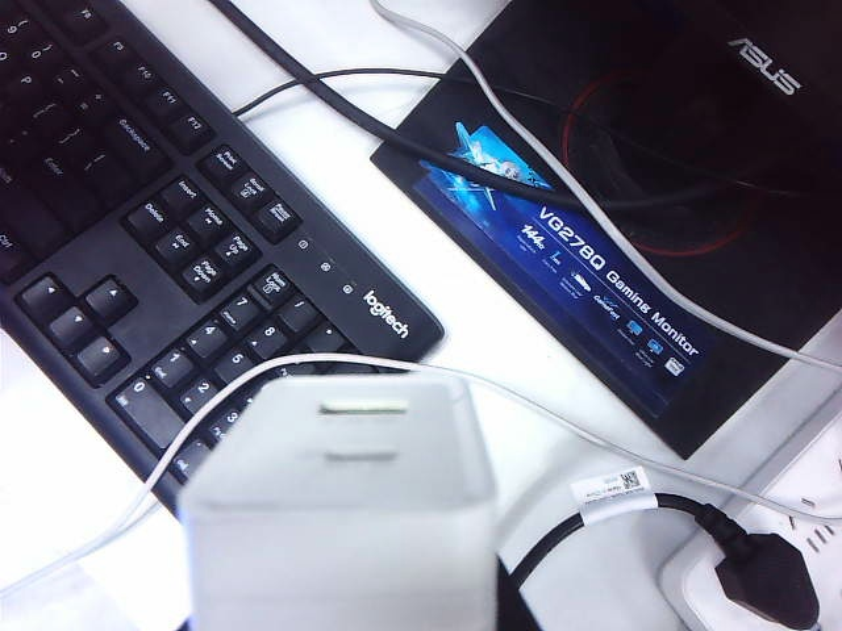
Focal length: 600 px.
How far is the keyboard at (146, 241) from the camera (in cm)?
28.1
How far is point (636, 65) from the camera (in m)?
0.372
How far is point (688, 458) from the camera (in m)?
0.313
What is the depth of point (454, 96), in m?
0.351
